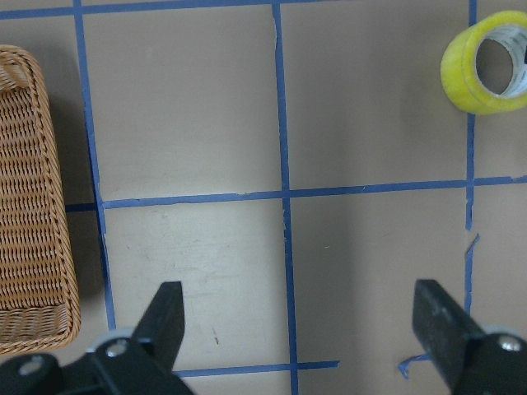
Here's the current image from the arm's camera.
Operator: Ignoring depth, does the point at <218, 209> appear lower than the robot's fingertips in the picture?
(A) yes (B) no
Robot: (B)
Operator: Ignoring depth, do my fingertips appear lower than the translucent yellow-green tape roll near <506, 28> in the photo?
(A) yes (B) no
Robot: (A)
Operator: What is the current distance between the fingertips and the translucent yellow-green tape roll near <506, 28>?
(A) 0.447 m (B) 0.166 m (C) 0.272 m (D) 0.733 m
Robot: (A)
